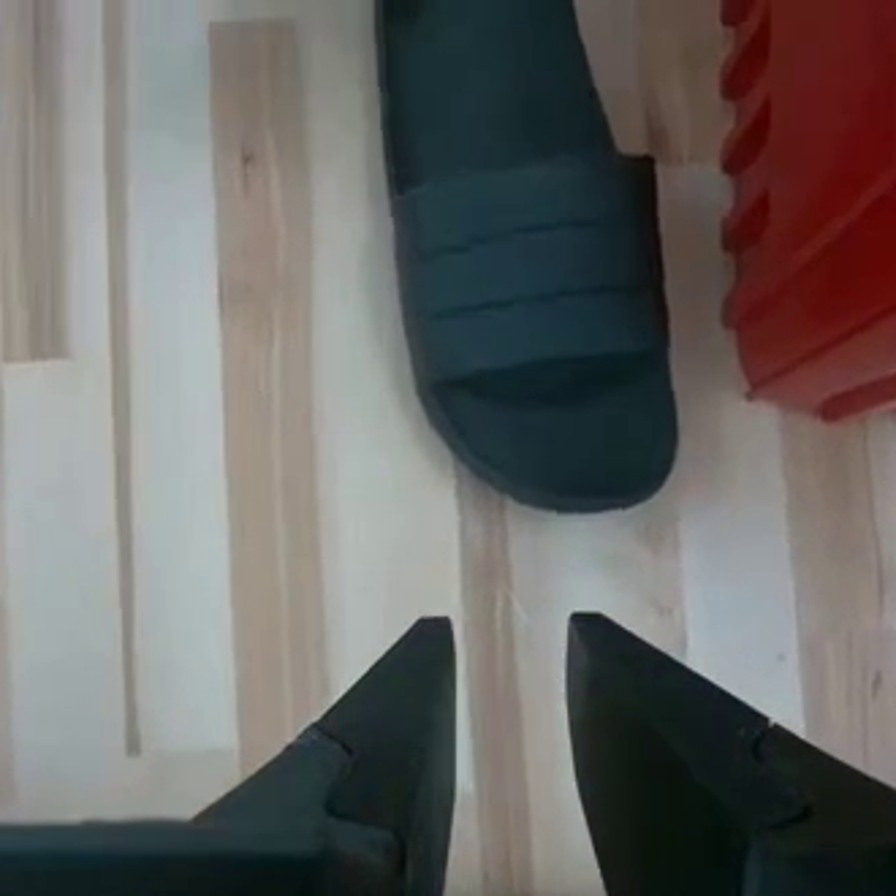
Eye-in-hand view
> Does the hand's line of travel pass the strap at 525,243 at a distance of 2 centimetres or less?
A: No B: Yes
A
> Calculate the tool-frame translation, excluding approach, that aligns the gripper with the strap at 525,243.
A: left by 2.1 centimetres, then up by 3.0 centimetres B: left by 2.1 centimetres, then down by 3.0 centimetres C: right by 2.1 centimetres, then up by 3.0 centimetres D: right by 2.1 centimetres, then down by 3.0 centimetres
C
